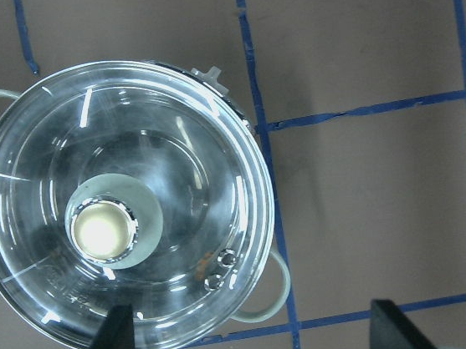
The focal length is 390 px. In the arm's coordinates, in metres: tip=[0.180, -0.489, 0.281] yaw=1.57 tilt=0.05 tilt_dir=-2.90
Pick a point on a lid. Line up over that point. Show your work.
Lid: at (122, 191)
Where the gripper would land: (237, 226)
Error right in the image ≈ -0.081 m
Error up in the image ≈ 0.040 m
Image right, in the arm's axes = (cos(yaw), sin(yaw)) = (cos(1.57), sin(1.57)) = (0.001, 1.000)
Image up, in the arm's axes = (-sin(yaw), cos(yaw)) = (-1.000, 0.001)
Move = error right × image right + error up × image up = -0.081 × (0.001, 1.000) + 0.040 × (-1.000, 0.001) = (-0.040, -0.081) m
Goal = tip + move = (0.180, -0.489) + (-0.040, -0.081) = (0.140, -0.570) m
Length of the move = √((-0.040)² + (-0.081)²) = 0.090 m
Lined up already (within 0.02 m)? 0.090 ≥ 0.02, so no
